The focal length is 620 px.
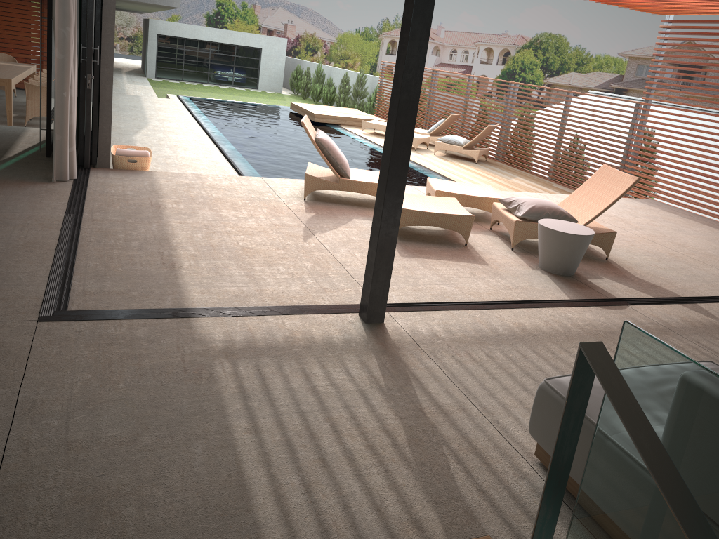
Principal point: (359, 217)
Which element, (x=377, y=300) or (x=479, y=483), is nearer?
(x=479, y=483)

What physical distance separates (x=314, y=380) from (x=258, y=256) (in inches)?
72.0

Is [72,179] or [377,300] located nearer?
[377,300]

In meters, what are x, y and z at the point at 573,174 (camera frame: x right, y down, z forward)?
(3.95, -0.79, 11.45)

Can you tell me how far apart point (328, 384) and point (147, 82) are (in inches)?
1071

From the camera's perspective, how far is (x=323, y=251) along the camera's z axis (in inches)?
198

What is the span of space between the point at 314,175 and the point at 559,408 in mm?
4514

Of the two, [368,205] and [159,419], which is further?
[368,205]

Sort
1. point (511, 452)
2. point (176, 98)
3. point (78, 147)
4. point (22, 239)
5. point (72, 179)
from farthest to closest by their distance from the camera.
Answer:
point (176, 98) > point (78, 147) > point (72, 179) > point (22, 239) > point (511, 452)

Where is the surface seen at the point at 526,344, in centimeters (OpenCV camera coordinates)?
(102, 78, 378)

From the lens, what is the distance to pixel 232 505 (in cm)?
215

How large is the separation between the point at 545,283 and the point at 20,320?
12.3 feet

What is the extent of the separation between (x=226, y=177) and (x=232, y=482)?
17.1 feet

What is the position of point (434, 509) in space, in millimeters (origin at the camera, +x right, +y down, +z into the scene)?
(274, 1069, 2273)

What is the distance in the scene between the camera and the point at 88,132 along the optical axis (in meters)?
6.45

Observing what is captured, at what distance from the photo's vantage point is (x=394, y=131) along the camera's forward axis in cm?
346

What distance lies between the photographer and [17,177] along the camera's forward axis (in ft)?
19.3

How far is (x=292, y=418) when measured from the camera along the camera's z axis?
2.70m

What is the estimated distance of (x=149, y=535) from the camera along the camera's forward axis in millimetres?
1979

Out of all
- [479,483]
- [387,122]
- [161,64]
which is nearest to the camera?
[479,483]

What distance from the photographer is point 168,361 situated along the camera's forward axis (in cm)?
302

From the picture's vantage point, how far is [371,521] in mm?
2173

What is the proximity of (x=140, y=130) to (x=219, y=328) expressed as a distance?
875cm
